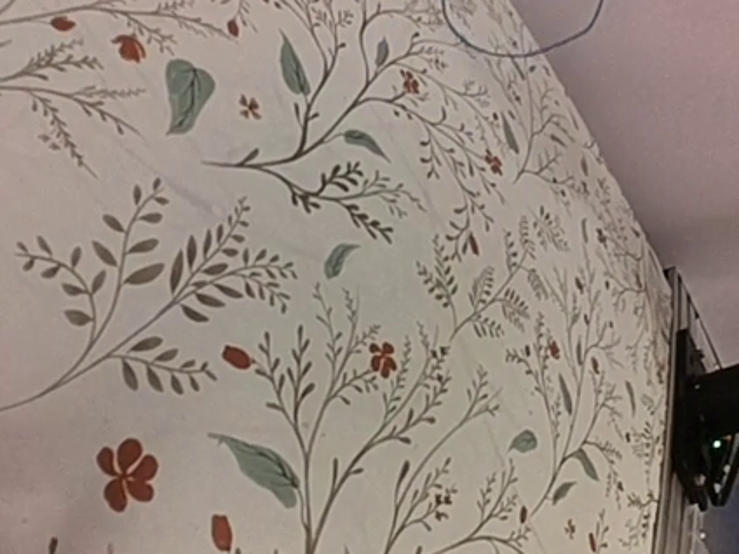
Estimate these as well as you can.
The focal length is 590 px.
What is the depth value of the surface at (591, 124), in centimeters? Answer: 59.9
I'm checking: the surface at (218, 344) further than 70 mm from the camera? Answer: yes
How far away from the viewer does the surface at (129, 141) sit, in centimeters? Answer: 16.3
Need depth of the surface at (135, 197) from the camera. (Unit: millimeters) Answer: 158
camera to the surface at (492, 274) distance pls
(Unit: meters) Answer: 0.293
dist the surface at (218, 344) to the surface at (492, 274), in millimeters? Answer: 167
